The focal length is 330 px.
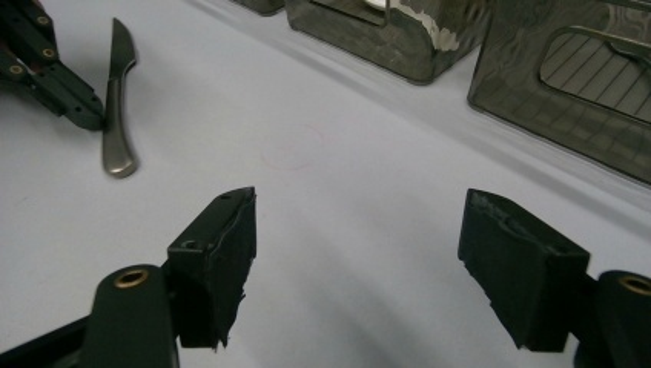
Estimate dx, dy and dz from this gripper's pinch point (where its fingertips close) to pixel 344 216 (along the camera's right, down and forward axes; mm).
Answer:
(1, 10, 56)

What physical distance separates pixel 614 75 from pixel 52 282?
0.347 meters

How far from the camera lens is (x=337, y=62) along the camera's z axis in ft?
0.841

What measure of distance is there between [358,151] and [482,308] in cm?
10.3

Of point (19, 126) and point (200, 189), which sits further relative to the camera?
point (19, 126)

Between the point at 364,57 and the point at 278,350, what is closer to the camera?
the point at 278,350

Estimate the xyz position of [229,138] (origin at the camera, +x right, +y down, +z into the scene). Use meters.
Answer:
(-0.061, -0.029, 0.214)

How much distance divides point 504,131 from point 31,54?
0.287 metres

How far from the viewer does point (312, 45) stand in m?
0.276

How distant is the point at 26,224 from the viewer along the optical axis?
186 mm

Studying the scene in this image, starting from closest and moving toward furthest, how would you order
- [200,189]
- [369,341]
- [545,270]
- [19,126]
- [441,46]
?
[545,270] → [369,341] → [200,189] → [441,46] → [19,126]

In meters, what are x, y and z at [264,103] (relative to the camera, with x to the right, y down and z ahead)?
(-0.042, -0.056, 0.233)

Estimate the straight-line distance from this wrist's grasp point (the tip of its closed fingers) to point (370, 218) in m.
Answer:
0.057

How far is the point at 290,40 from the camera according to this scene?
0.935 feet

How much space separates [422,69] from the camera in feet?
0.721

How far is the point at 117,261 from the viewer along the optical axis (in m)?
0.166

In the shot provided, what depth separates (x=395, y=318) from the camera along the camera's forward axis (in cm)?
13.5

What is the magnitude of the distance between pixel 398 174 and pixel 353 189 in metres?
0.026

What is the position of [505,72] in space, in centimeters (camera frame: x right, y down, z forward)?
(9.9, -6.1, 18.1)

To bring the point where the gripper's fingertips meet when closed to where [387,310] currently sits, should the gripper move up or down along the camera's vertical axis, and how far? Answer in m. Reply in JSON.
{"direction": "down", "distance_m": 0.046}

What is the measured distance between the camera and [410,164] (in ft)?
0.608

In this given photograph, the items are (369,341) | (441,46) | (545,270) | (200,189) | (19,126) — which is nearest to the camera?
(545,270)

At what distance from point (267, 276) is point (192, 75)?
190 mm

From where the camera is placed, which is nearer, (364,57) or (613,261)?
(613,261)

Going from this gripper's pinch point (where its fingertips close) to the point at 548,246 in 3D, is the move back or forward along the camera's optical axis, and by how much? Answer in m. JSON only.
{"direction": "back", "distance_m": 0.046}

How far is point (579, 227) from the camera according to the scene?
0.151 metres

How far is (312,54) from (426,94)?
10.0 cm
